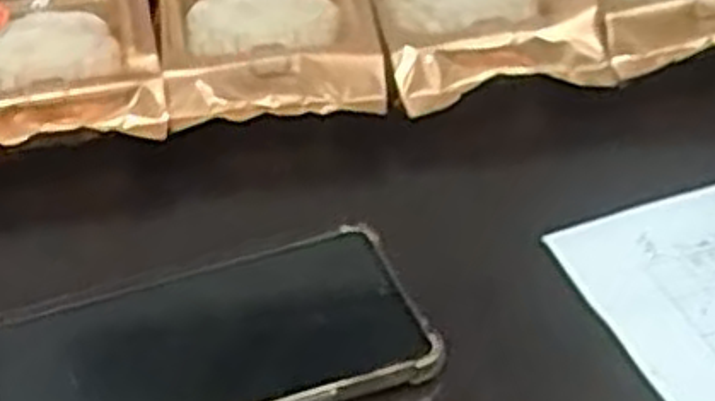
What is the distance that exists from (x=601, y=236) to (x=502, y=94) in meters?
0.083

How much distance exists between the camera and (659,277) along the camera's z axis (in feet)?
1.373

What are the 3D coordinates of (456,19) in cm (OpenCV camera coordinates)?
(4.4, -8.2, 49.7)

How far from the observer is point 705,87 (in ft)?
1.615

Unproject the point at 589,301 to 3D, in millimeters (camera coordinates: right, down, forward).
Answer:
(86, 38, 406)

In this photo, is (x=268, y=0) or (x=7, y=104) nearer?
(x=7, y=104)

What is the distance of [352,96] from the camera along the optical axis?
1.563 ft

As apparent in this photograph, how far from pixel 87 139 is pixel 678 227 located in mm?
247

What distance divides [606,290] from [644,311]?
0.015 m

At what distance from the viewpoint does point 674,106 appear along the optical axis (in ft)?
1.618

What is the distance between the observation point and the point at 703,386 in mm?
379

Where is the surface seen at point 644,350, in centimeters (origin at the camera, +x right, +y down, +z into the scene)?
(10.2, 5.4, 39.1)

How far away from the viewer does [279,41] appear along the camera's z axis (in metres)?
0.483

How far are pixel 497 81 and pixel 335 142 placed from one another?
7.7 cm

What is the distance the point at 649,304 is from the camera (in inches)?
16.06

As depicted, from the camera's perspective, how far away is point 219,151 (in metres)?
0.471

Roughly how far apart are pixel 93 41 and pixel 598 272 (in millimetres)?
249

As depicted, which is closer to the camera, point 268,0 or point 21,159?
point 21,159

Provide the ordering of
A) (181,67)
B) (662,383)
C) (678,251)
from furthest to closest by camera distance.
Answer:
(181,67) > (678,251) > (662,383)

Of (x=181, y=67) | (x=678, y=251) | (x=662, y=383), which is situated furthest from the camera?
(x=181, y=67)

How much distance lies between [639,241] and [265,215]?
0.532ft

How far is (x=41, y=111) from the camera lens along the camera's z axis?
1.497ft

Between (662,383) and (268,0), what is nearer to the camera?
(662,383)
